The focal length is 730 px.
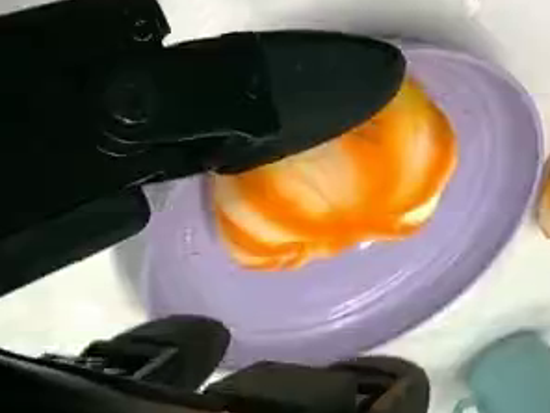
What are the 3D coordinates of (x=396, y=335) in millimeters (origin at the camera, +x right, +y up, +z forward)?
(68, -72, 400)

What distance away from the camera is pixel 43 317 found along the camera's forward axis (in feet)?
1.08

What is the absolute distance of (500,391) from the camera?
19.38 inches

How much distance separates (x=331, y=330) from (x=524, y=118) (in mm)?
148

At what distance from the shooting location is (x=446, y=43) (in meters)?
0.31

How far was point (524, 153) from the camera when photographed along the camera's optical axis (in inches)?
13.71

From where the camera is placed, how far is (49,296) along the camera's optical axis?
32.3cm

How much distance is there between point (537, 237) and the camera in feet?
1.42

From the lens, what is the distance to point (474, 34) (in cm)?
31.3

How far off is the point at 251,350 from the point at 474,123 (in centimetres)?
15.5

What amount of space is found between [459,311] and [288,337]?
137mm

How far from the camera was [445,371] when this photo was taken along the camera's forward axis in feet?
1.66

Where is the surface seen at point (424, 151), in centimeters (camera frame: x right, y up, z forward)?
(5.8, 2.1, 28.4)

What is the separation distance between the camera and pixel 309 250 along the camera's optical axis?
1.030ft

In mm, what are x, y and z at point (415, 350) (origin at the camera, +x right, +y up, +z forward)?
(92, -95, 471)

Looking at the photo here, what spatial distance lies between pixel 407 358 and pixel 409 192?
0.21m

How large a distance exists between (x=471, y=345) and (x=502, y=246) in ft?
0.46
